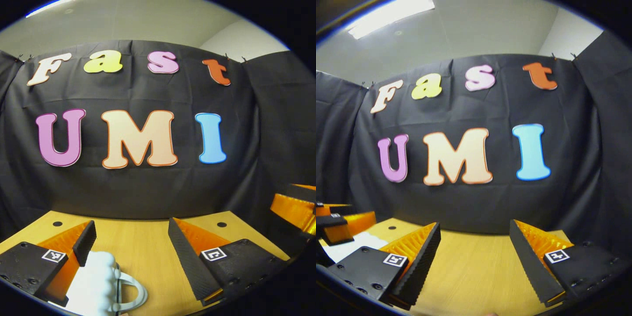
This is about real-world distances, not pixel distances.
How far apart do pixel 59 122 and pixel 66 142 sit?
4.77 inches

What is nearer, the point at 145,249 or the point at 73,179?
the point at 145,249

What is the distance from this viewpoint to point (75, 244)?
0.244ft

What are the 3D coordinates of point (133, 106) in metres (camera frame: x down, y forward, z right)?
(-0.276, 0.606, -0.107)

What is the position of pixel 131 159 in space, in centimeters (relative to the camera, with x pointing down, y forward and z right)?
(0.5, 61.4, -11.9)

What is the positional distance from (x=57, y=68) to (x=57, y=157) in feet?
2.045

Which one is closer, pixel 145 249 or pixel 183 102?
pixel 145 249

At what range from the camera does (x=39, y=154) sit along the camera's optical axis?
21.13 inches

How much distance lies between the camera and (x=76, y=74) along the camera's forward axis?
0.537 m

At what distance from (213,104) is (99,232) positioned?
36.10 inches

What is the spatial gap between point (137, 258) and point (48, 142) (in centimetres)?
70.7

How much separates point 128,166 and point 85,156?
0.208 m

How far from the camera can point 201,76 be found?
0.663 metres

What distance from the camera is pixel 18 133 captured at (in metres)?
0.495

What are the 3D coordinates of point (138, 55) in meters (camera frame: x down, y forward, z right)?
(-0.655, 0.589, -0.074)

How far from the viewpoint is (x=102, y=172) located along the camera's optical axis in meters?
0.600

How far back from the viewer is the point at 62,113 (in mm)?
539

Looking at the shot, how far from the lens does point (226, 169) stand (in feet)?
2.275

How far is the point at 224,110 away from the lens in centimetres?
69.0

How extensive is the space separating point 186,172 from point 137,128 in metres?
0.326

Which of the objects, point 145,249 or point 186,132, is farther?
point 186,132
